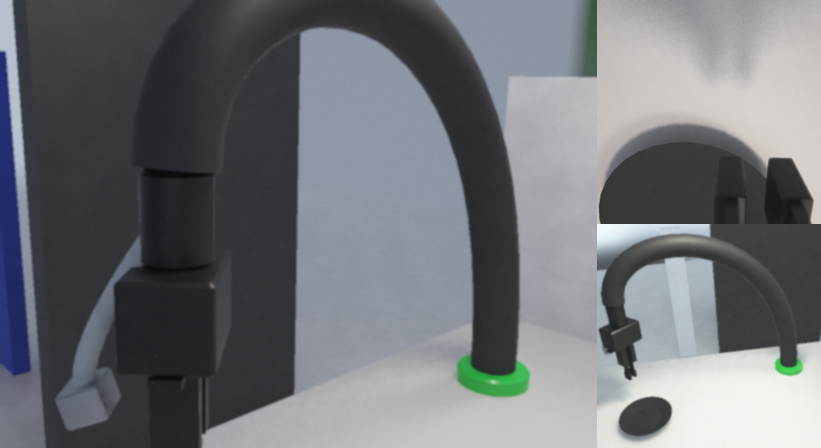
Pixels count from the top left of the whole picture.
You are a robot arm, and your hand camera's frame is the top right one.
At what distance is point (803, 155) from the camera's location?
168mm

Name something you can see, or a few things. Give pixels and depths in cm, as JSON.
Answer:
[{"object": "plate", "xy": [673, 187], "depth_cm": 18.7}]

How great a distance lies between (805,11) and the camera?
0.452 ft

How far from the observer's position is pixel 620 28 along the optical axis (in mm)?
157

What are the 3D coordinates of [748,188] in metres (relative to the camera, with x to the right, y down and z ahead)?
(0.030, 0.059, 0.170)

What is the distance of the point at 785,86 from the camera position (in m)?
0.15

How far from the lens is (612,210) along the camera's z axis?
0.19 meters

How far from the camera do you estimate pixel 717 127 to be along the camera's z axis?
0.17 meters

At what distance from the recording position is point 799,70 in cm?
14.9

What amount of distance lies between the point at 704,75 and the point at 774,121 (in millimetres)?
62

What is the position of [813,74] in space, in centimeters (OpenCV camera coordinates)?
(7.2, -2.6, 14.9)

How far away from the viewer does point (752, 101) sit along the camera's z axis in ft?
0.53
